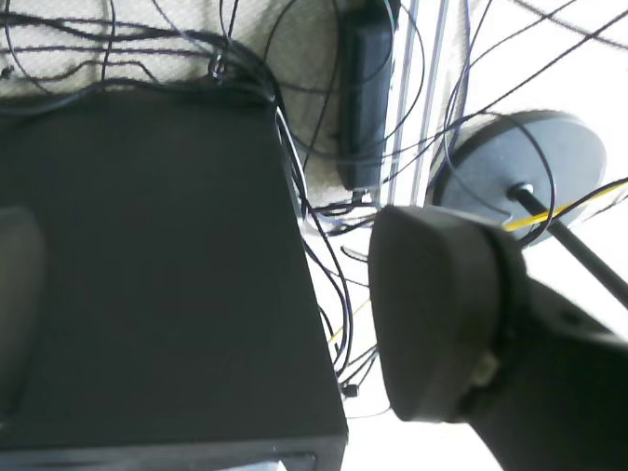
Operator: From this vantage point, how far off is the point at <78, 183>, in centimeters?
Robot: about 38.2 cm
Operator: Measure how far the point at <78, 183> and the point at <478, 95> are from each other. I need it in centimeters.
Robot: about 44.4 cm
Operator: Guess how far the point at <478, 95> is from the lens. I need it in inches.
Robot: about 24.1 in
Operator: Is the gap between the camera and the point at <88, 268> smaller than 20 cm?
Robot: no
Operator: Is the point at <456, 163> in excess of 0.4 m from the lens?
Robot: yes
